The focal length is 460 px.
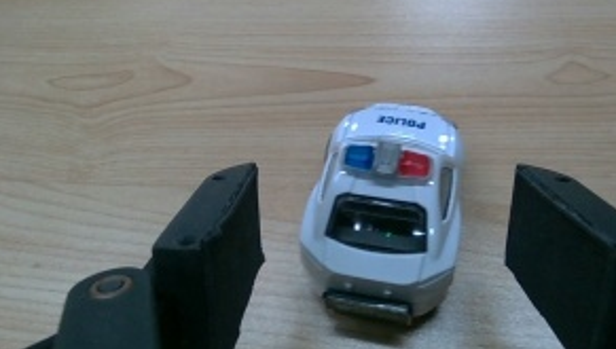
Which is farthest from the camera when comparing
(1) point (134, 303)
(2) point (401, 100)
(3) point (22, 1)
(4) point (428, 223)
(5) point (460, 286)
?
(3) point (22, 1)

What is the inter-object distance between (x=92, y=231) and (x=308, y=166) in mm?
74

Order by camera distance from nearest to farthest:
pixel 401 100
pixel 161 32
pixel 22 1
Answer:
pixel 401 100, pixel 161 32, pixel 22 1

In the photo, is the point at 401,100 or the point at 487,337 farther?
the point at 401,100

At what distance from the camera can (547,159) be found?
5.65 inches

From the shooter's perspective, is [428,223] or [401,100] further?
[401,100]

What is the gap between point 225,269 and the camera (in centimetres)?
7.8

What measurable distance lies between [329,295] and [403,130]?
0.173 feet

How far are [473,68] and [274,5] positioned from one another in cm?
9.0

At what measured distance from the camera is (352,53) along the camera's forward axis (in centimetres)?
18.0

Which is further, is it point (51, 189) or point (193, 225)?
point (51, 189)

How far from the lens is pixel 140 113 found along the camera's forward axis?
0.591ft

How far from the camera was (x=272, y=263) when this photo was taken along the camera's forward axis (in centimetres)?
14.0

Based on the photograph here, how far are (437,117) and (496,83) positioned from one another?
0.041 m

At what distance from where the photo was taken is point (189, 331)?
2.86 inches

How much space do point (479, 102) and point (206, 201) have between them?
0.371 ft

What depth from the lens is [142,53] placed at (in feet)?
0.648

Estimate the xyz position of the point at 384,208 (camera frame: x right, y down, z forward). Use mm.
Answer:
(19, 8, 110)

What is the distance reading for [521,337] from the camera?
118 millimetres

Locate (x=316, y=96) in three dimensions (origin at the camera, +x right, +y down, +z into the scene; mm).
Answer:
(4, -29, 172)

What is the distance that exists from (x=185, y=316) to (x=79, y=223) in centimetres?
10.3

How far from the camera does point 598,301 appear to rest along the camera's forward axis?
0.222ft

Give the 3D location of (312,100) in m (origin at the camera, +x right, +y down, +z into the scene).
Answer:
(0.002, -0.027, 0.171)
